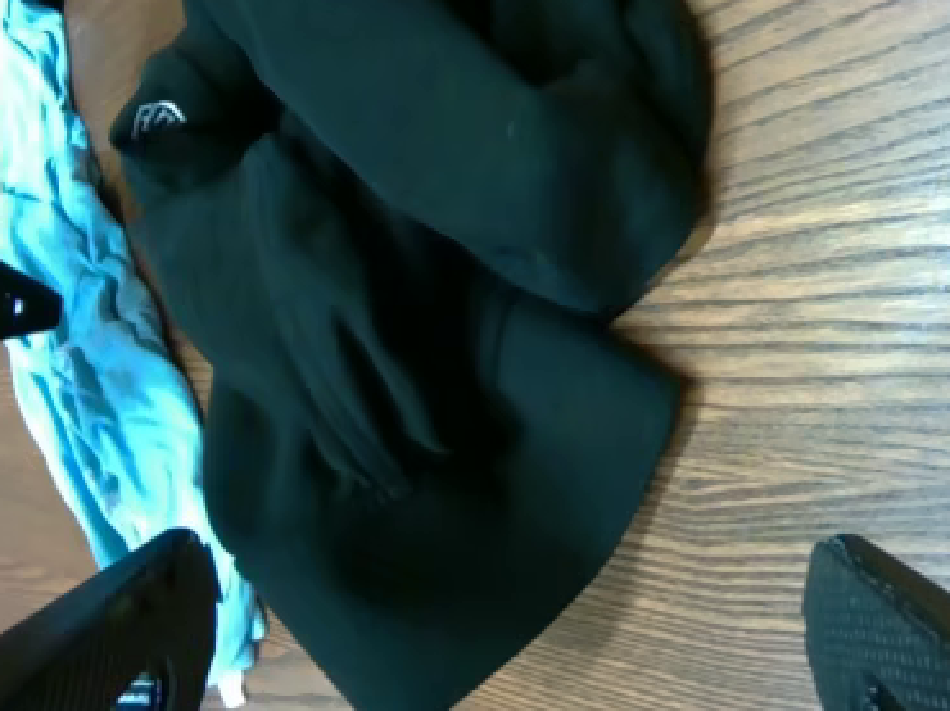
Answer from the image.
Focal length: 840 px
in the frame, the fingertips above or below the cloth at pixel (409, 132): below
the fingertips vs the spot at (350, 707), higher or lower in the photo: higher
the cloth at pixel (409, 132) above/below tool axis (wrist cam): 1.4cm up
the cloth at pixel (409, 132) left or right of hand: left
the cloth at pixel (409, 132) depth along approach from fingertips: 14.0cm
